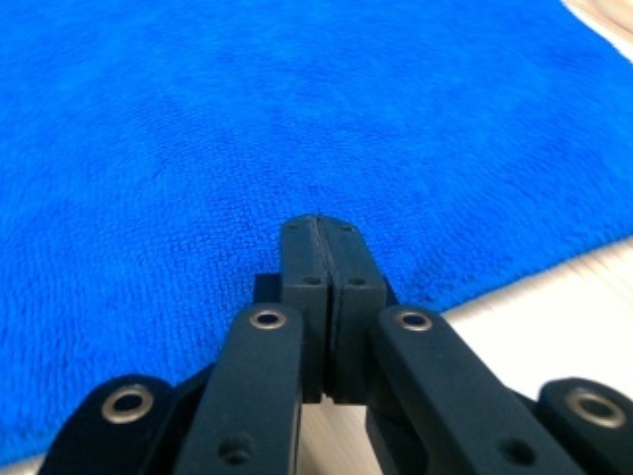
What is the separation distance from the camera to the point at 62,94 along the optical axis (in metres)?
0.183

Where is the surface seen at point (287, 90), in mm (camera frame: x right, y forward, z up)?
(-13, 191, 66)

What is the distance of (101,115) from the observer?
17.6cm

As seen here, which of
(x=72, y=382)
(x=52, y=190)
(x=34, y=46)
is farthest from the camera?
(x=34, y=46)

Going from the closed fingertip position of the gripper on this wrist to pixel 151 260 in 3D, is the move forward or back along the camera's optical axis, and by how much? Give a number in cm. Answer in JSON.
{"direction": "forward", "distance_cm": 2.1}

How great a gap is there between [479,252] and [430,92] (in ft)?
0.277

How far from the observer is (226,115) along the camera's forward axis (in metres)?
0.180

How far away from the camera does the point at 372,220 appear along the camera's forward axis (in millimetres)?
154

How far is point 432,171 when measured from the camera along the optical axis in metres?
0.169

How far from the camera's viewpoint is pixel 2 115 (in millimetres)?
176

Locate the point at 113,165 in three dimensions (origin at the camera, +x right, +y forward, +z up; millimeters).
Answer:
(-79, 162, 28)

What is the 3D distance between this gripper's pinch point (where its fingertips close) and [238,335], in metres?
0.049

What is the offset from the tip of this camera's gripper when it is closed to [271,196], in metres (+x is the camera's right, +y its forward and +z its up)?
(-0.016, 0.047, 0.022)

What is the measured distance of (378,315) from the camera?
0.074 m

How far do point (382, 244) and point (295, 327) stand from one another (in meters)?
0.084

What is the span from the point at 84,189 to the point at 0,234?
32mm

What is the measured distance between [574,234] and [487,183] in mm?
33

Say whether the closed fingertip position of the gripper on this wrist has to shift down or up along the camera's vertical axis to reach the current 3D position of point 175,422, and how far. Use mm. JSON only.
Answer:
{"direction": "down", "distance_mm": 18}

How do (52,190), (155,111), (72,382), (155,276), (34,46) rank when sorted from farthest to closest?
(34,46), (155,111), (52,190), (155,276), (72,382)

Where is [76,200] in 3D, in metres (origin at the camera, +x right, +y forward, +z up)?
(-0.089, 0.152, 0.014)

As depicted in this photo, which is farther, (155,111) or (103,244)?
(155,111)

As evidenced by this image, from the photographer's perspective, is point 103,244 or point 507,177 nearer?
point 103,244

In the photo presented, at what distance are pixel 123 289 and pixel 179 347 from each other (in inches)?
1.05

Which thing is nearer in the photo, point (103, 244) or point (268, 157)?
point (103, 244)

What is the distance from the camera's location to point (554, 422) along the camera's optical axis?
5.9 cm

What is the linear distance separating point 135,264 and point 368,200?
8.5 cm

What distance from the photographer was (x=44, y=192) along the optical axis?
154mm
